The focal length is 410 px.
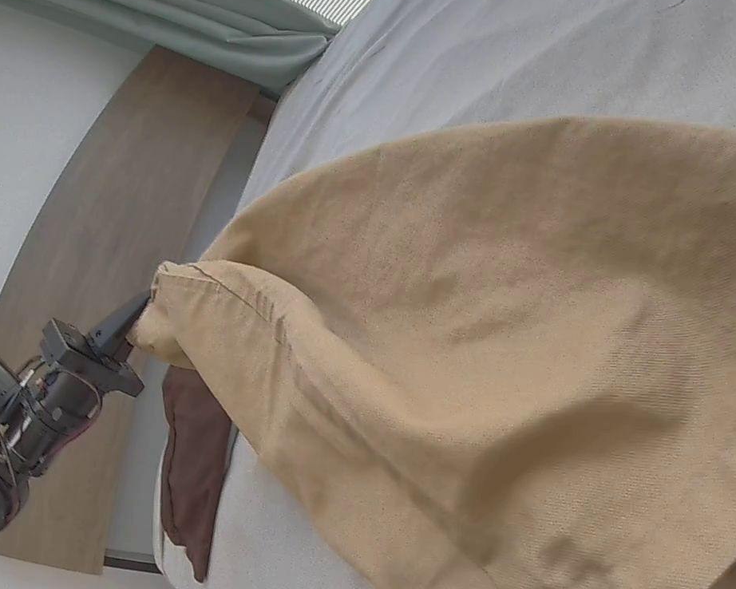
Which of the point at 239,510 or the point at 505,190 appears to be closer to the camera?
the point at 505,190

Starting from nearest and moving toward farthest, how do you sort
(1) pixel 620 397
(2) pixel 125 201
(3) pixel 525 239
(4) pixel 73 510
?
(1) pixel 620 397, (3) pixel 525 239, (4) pixel 73 510, (2) pixel 125 201

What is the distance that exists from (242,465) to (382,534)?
0.360 metres

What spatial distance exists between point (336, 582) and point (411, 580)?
0.152m

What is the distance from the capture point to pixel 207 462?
475 millimetres

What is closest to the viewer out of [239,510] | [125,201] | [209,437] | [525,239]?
[525,239]

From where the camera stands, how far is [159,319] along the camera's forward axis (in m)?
0.336

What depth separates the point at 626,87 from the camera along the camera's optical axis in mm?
186

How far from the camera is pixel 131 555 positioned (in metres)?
0.772

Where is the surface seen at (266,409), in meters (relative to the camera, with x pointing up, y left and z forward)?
(-0.058, 0.054, 0.210)

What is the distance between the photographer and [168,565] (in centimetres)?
64.1

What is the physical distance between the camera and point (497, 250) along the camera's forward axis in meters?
0.137

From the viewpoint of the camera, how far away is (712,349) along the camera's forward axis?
74 mm

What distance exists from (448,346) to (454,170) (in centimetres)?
6.8

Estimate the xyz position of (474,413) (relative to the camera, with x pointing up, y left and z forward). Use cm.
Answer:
(-3.1, -2.8, 10.2)

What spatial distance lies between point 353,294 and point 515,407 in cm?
11.9

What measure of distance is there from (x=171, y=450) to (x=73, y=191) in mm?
813

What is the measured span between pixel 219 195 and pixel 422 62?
0.917m

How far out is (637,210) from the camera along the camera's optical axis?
0.099m

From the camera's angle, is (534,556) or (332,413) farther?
(332,413)

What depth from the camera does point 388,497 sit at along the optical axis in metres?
0.120

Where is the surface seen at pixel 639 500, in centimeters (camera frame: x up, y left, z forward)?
(-4.2, -5.9, 6.9)
